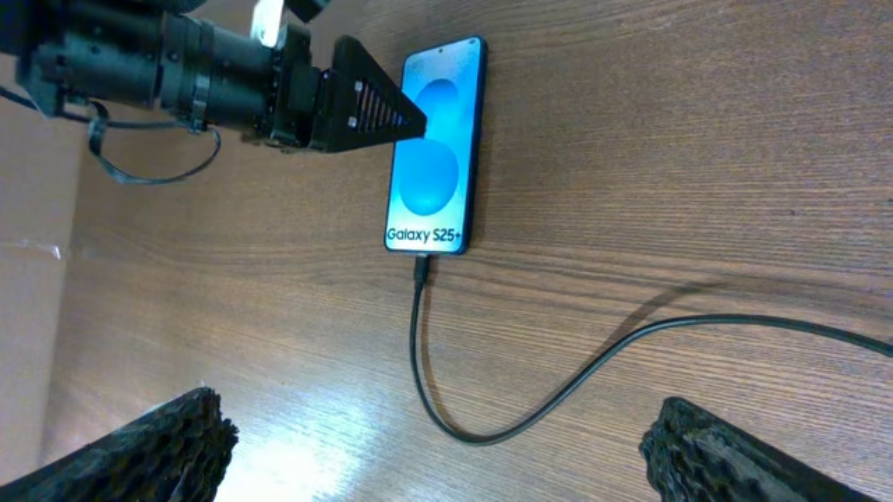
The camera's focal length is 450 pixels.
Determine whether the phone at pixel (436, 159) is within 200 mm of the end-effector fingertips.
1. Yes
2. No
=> 2
